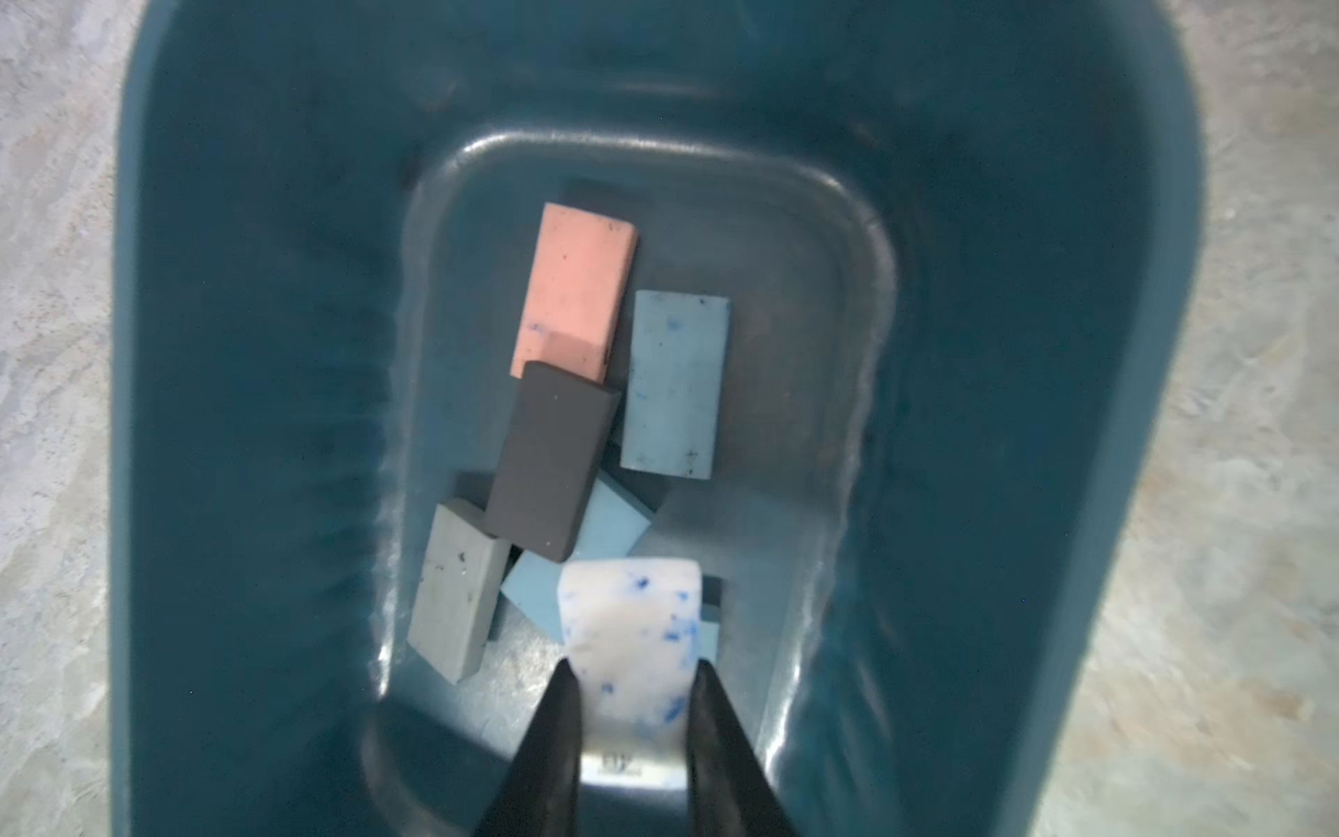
the dark teal storage box depth estimate:
10 cm
the dark grey eraser at (565, 408) ↔ the dark teal storage box at (913, 172) distance:
9 cm
the dark grey eraser at (565, 408) major axis length:
5 cm
